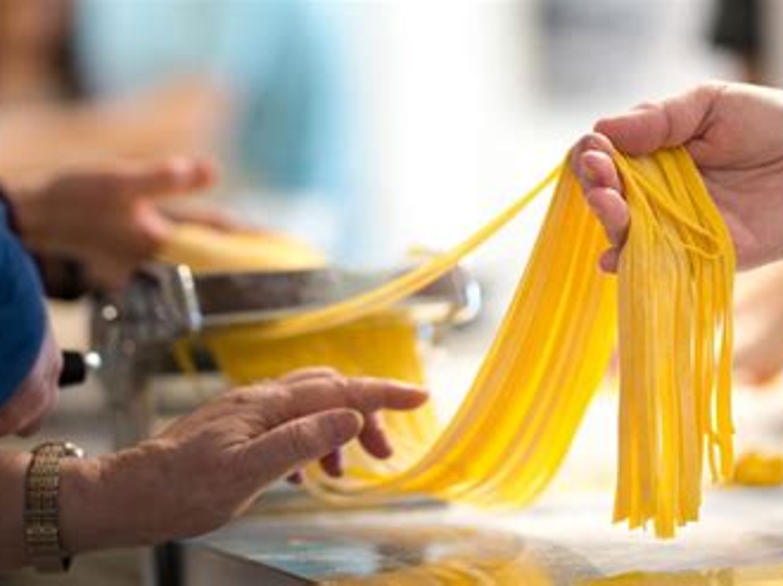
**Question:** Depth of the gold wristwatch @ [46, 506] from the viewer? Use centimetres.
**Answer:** 134

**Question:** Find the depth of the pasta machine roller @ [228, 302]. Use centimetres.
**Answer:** 157

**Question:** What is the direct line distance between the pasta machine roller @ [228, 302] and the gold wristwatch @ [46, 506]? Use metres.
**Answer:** 0.25

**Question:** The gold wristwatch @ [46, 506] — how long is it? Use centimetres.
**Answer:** 6

